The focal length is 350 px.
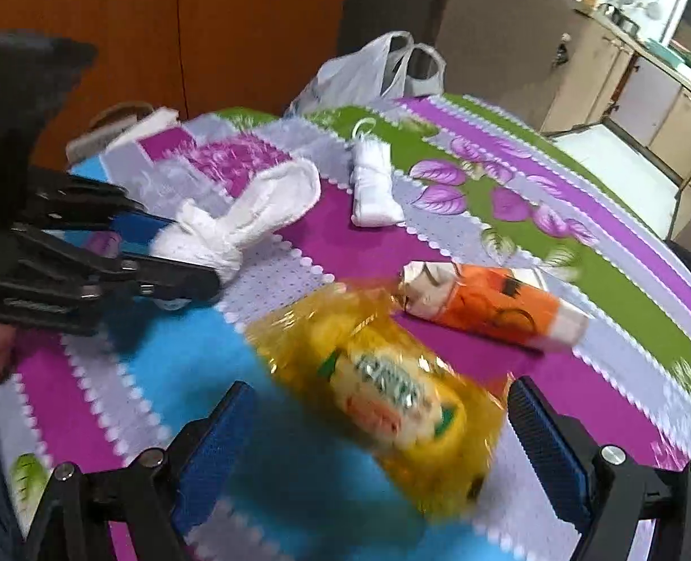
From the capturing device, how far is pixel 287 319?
0.16m

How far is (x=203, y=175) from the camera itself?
0.23 metres

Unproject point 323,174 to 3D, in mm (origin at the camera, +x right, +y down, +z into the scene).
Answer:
(-16, -73, 236)

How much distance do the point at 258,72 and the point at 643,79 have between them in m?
2.74

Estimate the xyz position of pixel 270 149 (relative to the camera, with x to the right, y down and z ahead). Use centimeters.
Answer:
(-5.9, -10.0, 25.0)

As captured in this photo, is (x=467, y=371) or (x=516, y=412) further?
(x=467, y=371)

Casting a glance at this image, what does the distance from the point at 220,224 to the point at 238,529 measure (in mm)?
137

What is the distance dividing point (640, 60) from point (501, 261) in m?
2.93

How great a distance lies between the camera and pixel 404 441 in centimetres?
11.4

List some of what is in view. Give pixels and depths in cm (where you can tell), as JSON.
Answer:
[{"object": "yellow snack bag", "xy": [386, 391], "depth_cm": 11.7}, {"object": "towel", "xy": [250, 215], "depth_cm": 16.1}, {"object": "white rolled cloth", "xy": [375, 186], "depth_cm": 20.9}, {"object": "orange crumpled carton", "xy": [488, 300], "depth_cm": 14.5}, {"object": "orange cabinet", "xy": [182, 22]}]

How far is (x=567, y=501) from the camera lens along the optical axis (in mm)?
57

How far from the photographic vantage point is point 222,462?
0.08 m

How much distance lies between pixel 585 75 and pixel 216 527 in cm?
199.8

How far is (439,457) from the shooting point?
112 mm

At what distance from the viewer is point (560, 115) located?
4.572 ft

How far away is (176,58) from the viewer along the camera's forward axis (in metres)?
0.54

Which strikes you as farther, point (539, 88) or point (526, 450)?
point (539, 88)
